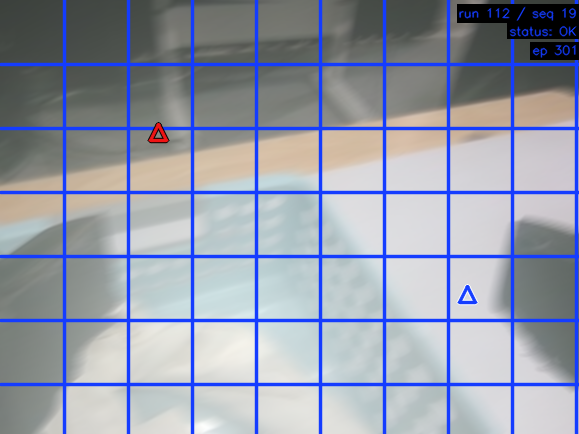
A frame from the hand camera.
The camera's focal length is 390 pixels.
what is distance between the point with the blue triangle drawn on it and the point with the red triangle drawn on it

Roughly 147.4 cm in a straight line.

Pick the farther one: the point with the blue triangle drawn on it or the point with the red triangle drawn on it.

The point with the red triangle drawn on it.

